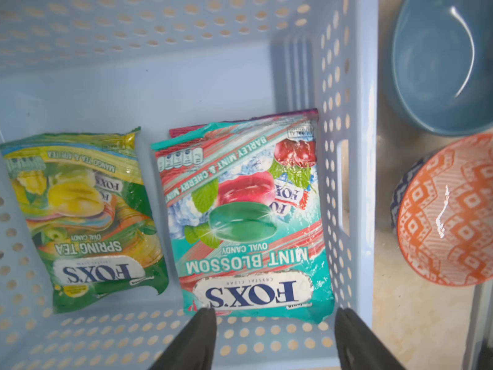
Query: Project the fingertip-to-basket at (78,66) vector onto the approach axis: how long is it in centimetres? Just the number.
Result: 14.2
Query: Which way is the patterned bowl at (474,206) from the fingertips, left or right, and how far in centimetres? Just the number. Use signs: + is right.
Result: 19.7
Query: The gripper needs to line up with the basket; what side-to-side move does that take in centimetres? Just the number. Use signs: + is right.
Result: -16.3
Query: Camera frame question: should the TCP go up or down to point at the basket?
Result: up
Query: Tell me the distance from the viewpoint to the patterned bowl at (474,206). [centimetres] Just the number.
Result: 19.7
